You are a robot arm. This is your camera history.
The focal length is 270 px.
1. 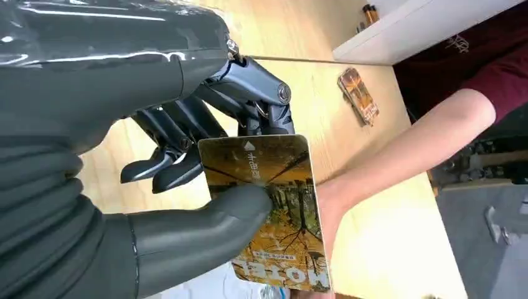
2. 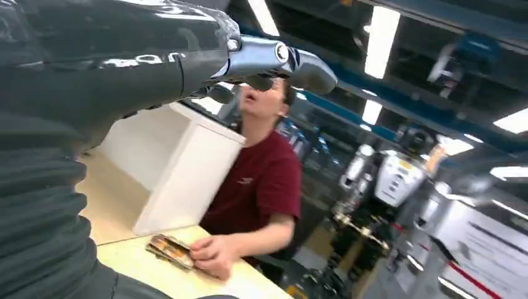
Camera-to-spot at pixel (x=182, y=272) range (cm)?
Approx. 45.4cm
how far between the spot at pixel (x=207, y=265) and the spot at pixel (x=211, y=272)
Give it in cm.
Approx. 1.4cm
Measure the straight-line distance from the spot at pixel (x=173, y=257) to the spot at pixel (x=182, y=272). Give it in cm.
Approx. 3.1cm
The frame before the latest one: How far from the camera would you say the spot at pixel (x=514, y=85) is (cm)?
Approx. 48.6cm
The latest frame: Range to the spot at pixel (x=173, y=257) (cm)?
Approx. 46.8cm
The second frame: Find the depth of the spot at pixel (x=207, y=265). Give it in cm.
Approx. 48.8cm
